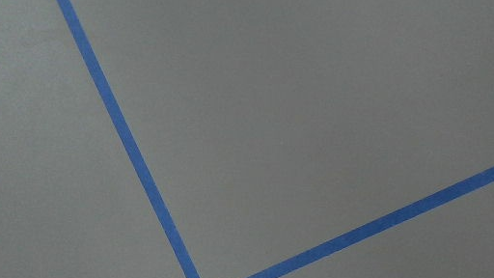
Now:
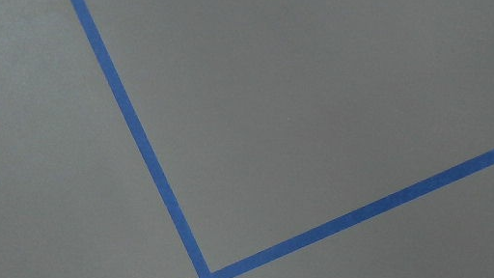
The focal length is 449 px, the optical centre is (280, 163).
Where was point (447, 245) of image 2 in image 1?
[438, 266]
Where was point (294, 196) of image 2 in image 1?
[289, 219]
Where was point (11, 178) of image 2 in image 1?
[11, 202]
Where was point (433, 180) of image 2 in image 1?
[424, 203]
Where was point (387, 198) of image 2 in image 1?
[379, 220]
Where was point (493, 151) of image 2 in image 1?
[482, 174]
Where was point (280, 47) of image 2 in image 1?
[274, 74]
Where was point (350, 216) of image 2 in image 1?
[344, 238]
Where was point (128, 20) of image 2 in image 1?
[126, 48]
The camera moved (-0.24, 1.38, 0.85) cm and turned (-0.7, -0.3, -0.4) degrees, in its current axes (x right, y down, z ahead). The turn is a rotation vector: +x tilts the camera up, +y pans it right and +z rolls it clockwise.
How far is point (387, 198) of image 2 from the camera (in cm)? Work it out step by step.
In image 1: (379, 220)
Lens distortion: small
With the camera's turn undone = (379, 220) rotated by (0.7, 0.3, 0.4) degrees = (381, 215)
Parallax in y = 215 - 198 = 17 px
Pixels from centre = 215 - 163 = 52 px
Depth = (focal length * move down - pixels from centre * move ahead) / parallax = (449 * 1.38 - 52 * 0.85) / 17 = (619.62 - 44.2) / 17 = 575.42 / 17 = 33.8 cm
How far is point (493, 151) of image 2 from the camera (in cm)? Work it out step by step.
In image 1: (482, 174)
Lens distortion: small
With the camera's turn undone = (482, 174) rotated by (0.7, 0.3, 0.4) degrees = (485, 170)
Parallax in y = 170 - 151 = 19 px
Pixels from centre = 170 - 163 = 7 px
Depth = (focal length * move down - pixels from centre * move ahead) / parallax = (449 * 1.38 - 7 * 0.85) / 19 = (619.62 - 5.95) / 19 = 613.67 / 19 = 32.3 cm
